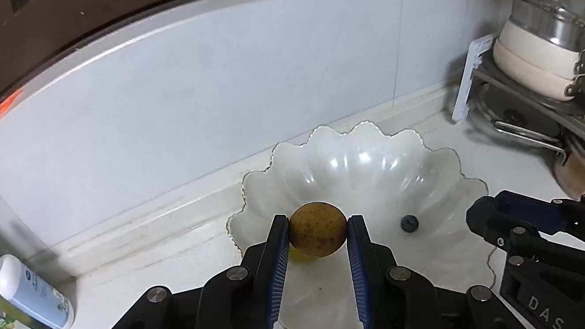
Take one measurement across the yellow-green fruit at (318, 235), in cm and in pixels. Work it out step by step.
Real size ~ 2.5 cm
Opposite edges: (318, 202), (318, 257)
Size in pixels = 257 - 202 = 55 px
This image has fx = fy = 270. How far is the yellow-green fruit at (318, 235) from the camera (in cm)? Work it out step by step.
Depth = focal length * real size / size in pixels = 270 * 2.5 / 55 = 12.3 cm
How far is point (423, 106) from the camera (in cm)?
45.5
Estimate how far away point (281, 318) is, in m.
0.187
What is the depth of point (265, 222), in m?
0.293
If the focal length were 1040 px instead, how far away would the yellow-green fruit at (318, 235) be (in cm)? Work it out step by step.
Depth = focal length * real size / size in pixels = 1040 * 2.5 / 55 = 47.3 cm
